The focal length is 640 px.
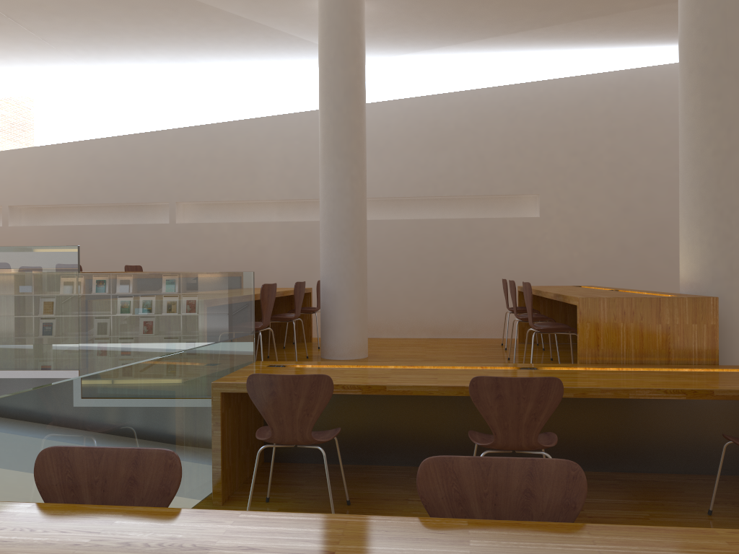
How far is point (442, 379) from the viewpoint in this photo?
3.17 m

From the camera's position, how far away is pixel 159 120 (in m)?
7.92

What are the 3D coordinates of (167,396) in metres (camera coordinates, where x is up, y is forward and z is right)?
(-0.53, 2.85, -0.90)

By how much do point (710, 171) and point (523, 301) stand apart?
2966mm

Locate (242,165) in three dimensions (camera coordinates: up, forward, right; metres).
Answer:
(1.34, 7.67, -1.53)

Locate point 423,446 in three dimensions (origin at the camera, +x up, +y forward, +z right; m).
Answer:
(-0.99, 3.73, 0.31)

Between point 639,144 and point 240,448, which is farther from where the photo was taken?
point 639,144

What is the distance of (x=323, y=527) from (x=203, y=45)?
264 inches

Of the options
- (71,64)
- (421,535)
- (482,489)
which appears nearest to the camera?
(421,535)

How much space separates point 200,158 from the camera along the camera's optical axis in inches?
304

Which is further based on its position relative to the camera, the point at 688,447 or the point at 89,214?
the point at 89,214

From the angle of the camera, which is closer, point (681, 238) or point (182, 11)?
point (681, 238)

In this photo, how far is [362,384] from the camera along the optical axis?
304 centimetres

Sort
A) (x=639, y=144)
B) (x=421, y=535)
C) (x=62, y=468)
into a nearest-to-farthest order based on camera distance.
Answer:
(x=421, y=535)
(x=62, y=468)
(x=639, y=144)

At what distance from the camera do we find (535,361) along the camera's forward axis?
5.40 meters

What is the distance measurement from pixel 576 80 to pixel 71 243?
20.8 ft

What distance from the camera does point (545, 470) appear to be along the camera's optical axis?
149 cm

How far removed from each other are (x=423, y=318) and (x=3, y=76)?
236 inches

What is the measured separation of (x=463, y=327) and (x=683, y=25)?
4017mm

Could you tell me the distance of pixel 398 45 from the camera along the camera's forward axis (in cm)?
695

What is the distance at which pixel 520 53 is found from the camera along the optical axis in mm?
7230

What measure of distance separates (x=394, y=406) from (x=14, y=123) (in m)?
6.96

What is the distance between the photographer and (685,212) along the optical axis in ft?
13.6
